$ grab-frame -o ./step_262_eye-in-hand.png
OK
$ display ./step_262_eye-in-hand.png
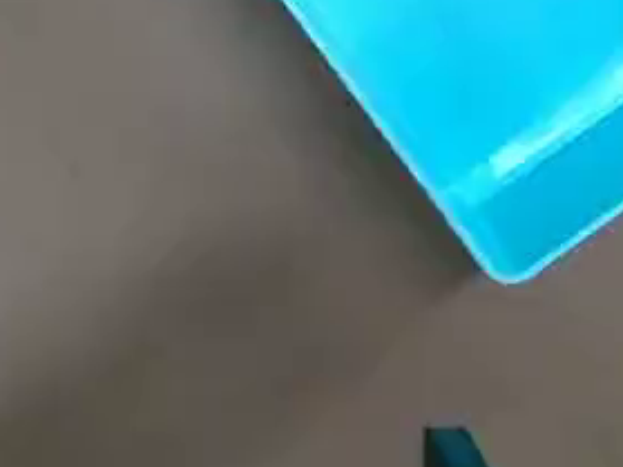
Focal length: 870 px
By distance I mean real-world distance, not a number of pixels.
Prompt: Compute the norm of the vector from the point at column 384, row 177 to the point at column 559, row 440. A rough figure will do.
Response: 19cm

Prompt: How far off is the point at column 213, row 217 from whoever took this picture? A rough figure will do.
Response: 52cm

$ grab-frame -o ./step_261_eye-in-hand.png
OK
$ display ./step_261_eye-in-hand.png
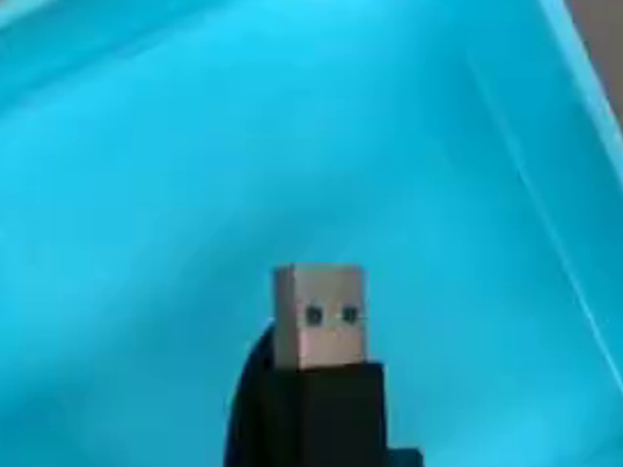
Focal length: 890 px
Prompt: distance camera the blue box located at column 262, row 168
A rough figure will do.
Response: 26cm

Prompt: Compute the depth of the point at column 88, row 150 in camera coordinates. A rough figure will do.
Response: 27cm

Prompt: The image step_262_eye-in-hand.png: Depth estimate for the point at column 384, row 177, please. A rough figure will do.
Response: 51cm

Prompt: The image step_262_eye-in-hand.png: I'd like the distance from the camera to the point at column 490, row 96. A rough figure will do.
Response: 50cm

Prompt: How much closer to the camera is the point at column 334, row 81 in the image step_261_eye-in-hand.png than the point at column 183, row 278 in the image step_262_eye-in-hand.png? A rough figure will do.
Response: 27cm

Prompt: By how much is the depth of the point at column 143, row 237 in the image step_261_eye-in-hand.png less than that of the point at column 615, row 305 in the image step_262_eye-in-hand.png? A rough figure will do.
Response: 26cm

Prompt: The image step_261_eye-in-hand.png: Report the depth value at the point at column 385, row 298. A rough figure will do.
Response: 27cm

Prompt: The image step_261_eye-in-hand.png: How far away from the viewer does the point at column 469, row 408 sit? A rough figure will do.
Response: 28cm

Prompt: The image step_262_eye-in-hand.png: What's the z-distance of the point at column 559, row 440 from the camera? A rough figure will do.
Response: 56cm

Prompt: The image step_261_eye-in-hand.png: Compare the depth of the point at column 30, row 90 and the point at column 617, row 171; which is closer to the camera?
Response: The point at column 617, row 171

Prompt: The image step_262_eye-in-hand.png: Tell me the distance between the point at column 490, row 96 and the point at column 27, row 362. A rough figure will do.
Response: 32cm

